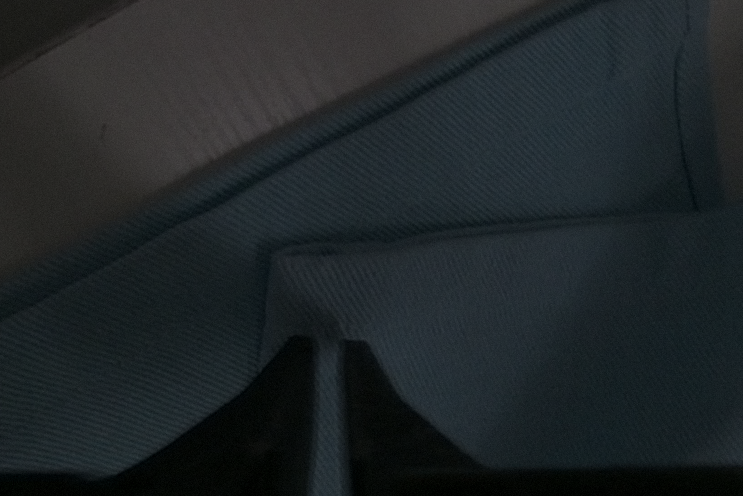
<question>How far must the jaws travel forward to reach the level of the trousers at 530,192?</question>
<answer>About 4.4 cm along the axis.</answer>
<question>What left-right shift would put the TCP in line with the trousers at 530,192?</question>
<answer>Should be 5.0 cm to the right.</answer>
